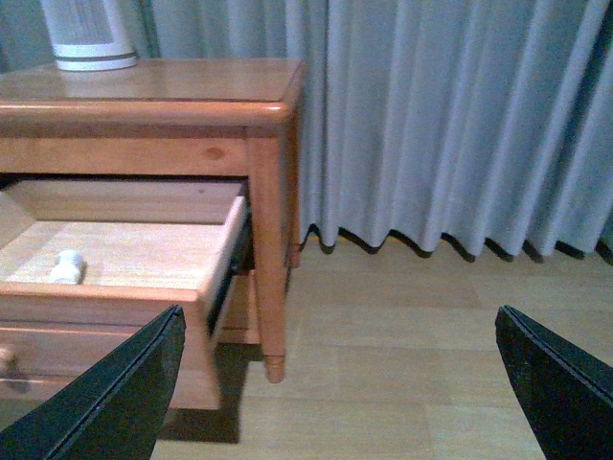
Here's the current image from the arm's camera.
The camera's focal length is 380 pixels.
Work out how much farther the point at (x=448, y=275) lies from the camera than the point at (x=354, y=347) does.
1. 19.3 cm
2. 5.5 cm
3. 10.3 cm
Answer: 1.
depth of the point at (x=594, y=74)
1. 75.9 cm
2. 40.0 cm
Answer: 1.
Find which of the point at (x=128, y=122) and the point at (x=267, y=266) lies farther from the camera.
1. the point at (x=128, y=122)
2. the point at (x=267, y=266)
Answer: 2.
